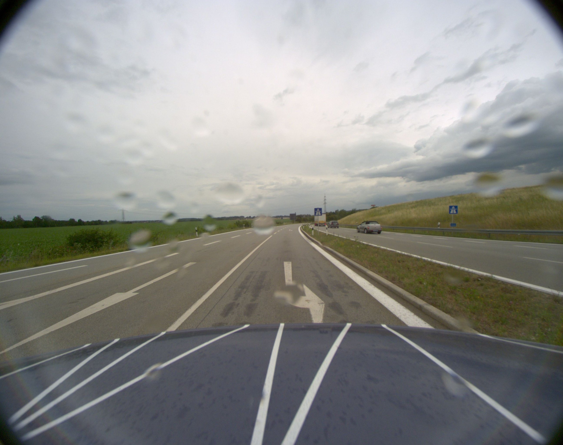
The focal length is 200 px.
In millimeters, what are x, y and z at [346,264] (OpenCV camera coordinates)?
(2240, 1385, 6945)

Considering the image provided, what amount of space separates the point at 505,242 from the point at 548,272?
36.9 feet

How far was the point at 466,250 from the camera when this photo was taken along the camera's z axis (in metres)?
10.2

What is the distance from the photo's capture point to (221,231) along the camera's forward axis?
2809cm

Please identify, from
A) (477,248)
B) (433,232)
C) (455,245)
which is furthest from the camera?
(433,232)

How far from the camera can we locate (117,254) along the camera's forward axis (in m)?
11.2

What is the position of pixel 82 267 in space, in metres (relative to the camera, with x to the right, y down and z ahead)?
(-8.13, 1.73, 8.02)

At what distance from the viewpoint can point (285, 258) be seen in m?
8.54

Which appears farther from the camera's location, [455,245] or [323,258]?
[455,245]

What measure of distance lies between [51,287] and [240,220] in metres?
41.4

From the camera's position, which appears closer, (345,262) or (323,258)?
(345,262)

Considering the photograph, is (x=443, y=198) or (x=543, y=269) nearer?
(x=543, y=269)

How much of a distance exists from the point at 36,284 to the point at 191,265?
401 centimetres

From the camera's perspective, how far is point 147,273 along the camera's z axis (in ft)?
21.1

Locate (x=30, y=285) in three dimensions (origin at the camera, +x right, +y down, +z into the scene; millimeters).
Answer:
(-7195, 1741, 5648)

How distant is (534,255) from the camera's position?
8.65 meters

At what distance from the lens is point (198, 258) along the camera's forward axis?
8.84 meters

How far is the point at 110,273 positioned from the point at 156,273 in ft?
5.34

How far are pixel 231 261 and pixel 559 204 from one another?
33484mm

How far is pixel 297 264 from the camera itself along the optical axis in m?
7.52

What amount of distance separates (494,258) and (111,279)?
1372 cm

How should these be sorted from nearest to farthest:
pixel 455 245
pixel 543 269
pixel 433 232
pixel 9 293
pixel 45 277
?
pixel 9 293, pixel 543 269, pixel 45 277, pixel 455 245, pixel 433 232

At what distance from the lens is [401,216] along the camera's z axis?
37.2m
